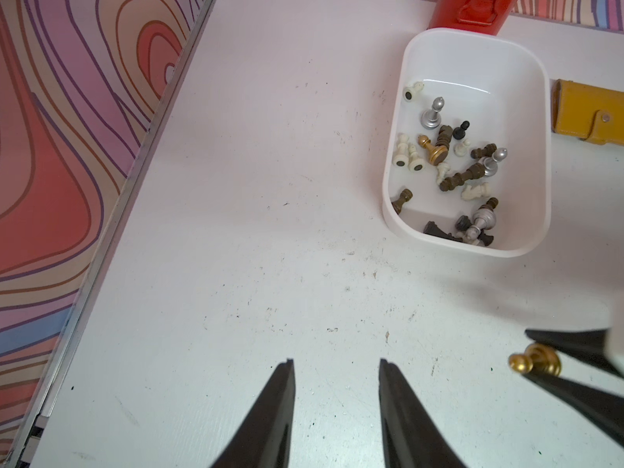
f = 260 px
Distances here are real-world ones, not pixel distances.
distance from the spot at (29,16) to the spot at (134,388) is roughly 34.7 cm
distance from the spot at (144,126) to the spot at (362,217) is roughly 34.2 cm
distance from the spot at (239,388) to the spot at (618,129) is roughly 53.8 cm
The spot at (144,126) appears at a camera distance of 40.1 cm.
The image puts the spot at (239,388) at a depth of 28.0 cm.
